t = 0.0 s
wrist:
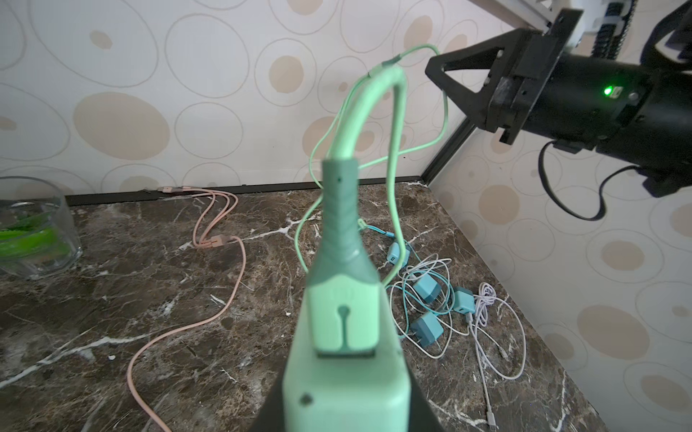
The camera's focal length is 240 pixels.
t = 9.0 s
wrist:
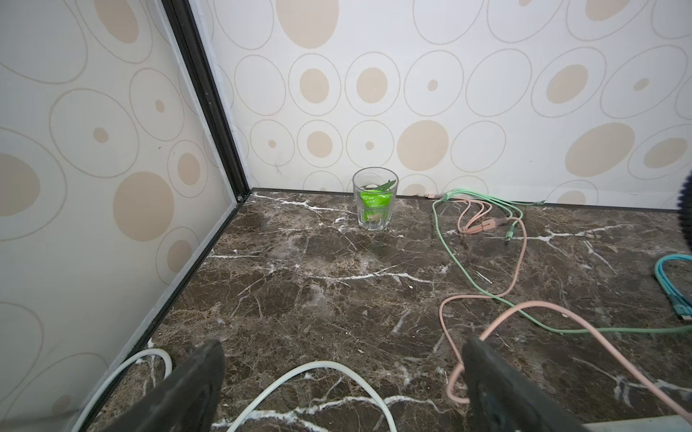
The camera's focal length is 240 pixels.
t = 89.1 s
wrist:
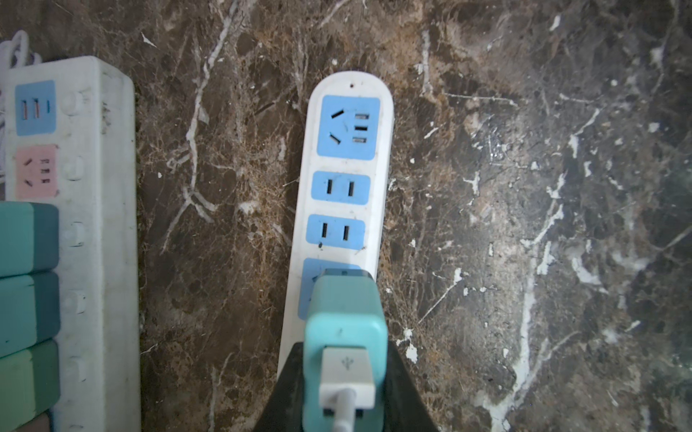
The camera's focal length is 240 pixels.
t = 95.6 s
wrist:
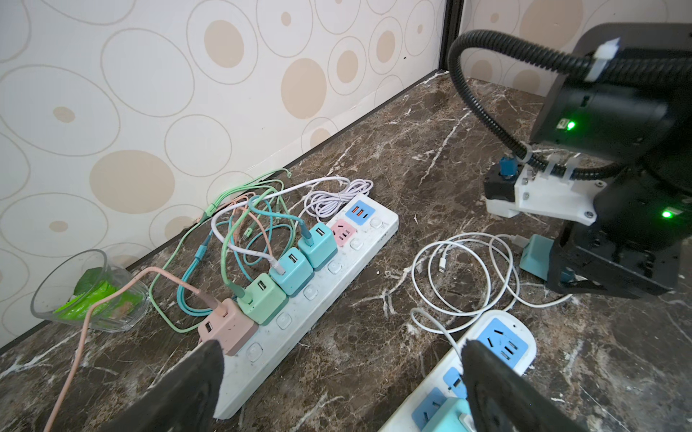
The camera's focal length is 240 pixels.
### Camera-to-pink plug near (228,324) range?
0.242 m.

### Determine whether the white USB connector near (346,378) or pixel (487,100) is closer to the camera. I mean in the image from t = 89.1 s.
The white USB connector near (346,378) is nearer the lens.

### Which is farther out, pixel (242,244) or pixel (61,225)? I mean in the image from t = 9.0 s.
Pixel (242,244) is further away.

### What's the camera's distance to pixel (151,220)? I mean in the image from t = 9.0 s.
I'd say 0.401 m.

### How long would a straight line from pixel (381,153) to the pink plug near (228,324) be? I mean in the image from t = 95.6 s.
About 0.373 m apart.

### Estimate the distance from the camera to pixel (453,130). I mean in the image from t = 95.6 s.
Roughly 0.481 m from the viewpoint.

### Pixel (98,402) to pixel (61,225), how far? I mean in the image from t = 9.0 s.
Just about 0.198 m.

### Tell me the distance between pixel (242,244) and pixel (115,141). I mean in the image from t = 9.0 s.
Around 0.229 m, point to point.

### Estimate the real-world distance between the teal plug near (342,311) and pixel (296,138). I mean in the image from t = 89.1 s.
Approximately 0.133 m.

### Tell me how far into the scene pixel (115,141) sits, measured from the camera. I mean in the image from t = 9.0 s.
0.338 m, roughly.

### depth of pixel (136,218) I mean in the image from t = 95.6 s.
Around 0.416 m.

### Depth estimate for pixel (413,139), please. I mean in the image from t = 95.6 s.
Around 0.487 m.

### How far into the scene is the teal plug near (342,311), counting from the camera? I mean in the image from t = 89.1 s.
About 0.072 m from the camera.

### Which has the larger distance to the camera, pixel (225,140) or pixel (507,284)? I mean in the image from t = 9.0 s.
Farther: pixel (225,140)

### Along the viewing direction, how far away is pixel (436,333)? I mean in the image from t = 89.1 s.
Looks like 0.157 m.

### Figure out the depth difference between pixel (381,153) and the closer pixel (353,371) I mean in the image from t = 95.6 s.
By about 0.214 m.

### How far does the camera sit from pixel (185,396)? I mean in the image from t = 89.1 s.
The depth is 0.180 m.

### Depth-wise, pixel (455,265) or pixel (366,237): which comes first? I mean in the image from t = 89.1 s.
Pixel (366,237) is nearer.

